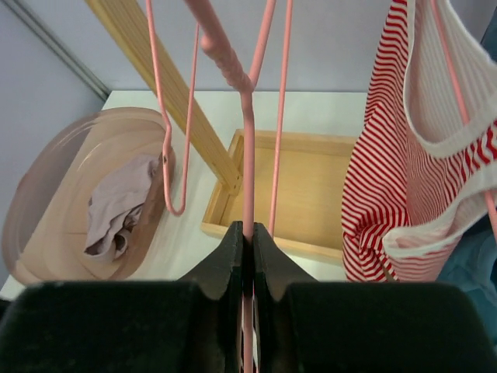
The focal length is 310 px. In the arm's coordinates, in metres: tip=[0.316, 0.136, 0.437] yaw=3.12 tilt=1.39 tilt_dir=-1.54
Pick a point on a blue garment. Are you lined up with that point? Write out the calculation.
Blue garment: at (470, 270)
Spot straight below the gripper: (321, 321)
Gap right in the image ≈ 0.169 m
Gap up in the image ≈ 0.023 m
Image right, in the arm's axes = (cos(yaw), sin(yaw)) = (cos(3.12), sin(3.12)) = (-1.000, 0.022)
Image up, in the arm's axes = (-sin(yaw), cos(yaw)) = (-0.022, -1.000)
Move = gap right × image right + gap up × image up = 0.169 × (-1.000, 0.022) + 0.023 × (-0.022, -1.000) = (-0.170, -0.019) m
Goal = tip + move = (0.316, 0.136) + (-0.170, -0.019) = (0.146, 0.117) m
Length of the move = √((-0.170)² + (-0.019)²) = 0.171 m
Lined up (within 0.02 m)? 0.171 ≥ 0.02, so no
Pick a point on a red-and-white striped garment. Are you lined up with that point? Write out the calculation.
Red-and-white striped garment: at (422, 167)
Spot straight below the gripper: (321, 321)
Gap right in the image ≈ 0.135 m
Gap up in the image ≈ 0.112 m
Image right, in the arm's axes = (cos(yaw), sin(yaw)) = (cos(3.12), sin(3.12)) = (-1.000, 0.022)
Image up, in the arm's axes = (-sin(yaw), cos(yaw)) = (-0.022, -1.000)
Move = gap right × image right + gap up × image up = 0.135 × (-1.000, 0.022) + 0.112 × (-0.022, -1.000) = (-0.137, -0.109) m
Goal = tip + move = (0.316, 0.136) + (-0.137, -0.109) = (0.179, 0.027) m
Length of the move = √((-0.137)² + (-0.109)²) = 0.175 m
Lined up (within 0.02 m)? 0.175 ≥ 0.02, so no
